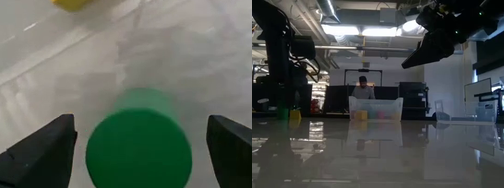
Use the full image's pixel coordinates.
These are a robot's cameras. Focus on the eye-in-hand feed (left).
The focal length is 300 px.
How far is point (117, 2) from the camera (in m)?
0.14
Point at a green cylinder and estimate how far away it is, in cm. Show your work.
Position in the image: (138, 155)
Opposite edges: (104, 119), (184, 187)
Size in pixels = √((184 − 104)² + (187 − 119)²) = 105 px
Actual size ≈ 2.8 cm
Depth = focal length × actual size ÷ size in pixels = 300 × 2.8 ÷ 105 = 8.0 cm
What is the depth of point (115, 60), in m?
0.14
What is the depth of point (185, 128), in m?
0.14
